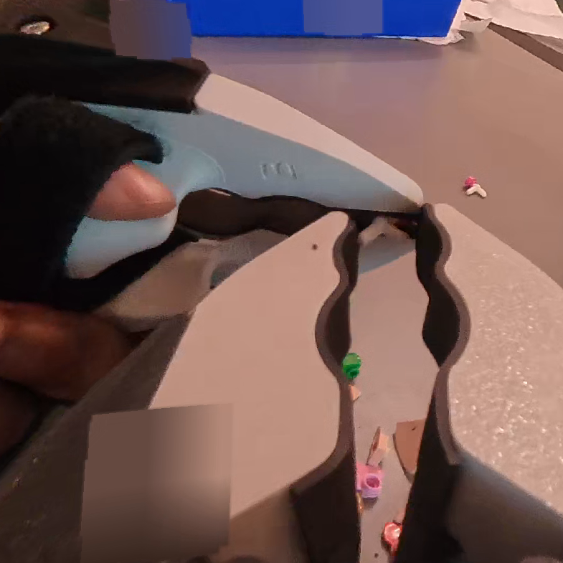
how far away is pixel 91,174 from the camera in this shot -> approx. 12.4 cm
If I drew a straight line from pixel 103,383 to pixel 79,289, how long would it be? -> approx. 5.6 cm
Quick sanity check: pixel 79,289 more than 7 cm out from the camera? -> yes
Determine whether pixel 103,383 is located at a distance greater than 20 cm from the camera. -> no
